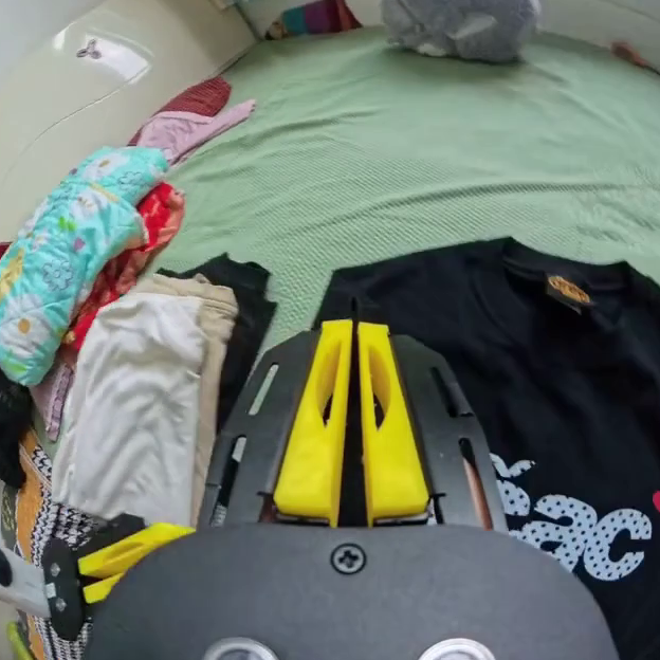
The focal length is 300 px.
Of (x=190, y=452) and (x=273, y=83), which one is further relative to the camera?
(x=273, y=83)

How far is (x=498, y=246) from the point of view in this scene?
310 millimetres

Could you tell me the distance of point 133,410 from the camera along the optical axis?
1.000 feet

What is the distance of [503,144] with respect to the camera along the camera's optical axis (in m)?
0.392

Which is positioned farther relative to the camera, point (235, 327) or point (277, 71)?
point (277, 71)

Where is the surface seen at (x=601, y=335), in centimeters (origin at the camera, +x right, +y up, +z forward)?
(28.2, -0.5, 22.7)

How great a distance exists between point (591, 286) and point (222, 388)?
44.0 centimetres

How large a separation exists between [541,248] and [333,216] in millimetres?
290

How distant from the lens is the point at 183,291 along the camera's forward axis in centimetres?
36.0

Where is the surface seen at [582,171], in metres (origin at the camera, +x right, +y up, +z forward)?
(0.401, 0.260, 0.326)

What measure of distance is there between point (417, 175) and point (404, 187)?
0.035 meters

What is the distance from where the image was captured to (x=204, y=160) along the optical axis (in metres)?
0.669

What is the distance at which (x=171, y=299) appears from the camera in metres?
0.320

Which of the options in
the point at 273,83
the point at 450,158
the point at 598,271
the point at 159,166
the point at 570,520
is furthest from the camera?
the point at 273,83

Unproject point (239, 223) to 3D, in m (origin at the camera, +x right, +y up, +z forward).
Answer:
(-0.165, 0.191, 0.504)

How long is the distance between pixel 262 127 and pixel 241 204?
0.917ft

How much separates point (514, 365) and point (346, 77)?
2.736ft

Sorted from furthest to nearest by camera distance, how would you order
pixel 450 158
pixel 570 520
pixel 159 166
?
pixel 159 166 > pixel 450 158 > pixel 570 520

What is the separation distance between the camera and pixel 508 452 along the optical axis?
24.1cm

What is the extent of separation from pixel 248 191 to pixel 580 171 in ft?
1.971

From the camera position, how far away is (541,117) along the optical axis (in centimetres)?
39.8

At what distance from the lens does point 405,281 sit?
339 mm
